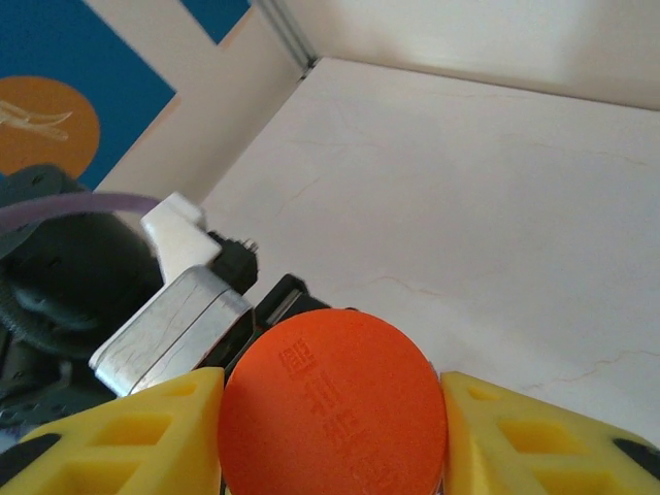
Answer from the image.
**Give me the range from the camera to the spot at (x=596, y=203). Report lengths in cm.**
about 39.8 cm

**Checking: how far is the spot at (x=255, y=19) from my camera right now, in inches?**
about 28.8 in

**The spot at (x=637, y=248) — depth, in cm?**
about 36.2 cm

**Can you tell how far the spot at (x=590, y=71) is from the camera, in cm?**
about 44.0 cm

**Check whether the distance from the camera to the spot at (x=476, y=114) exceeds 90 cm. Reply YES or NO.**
NO

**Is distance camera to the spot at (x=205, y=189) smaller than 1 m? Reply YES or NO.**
YES

